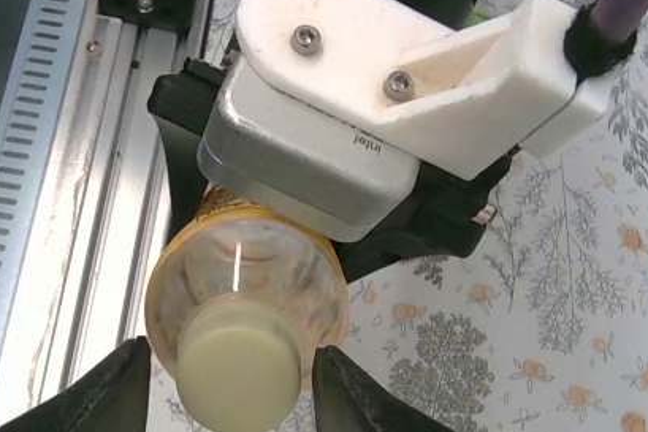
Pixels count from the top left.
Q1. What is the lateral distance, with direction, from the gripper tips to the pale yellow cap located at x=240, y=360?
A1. Right by 0.2 cm.

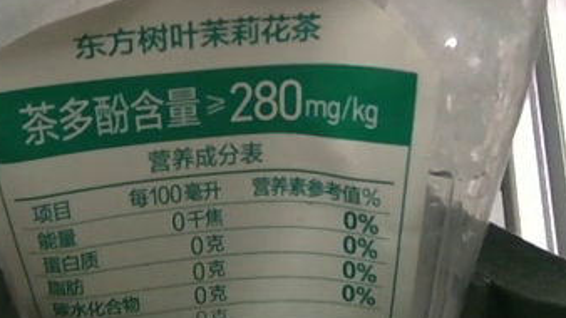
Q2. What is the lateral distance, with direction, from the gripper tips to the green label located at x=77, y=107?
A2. Left by 1.6 cm.

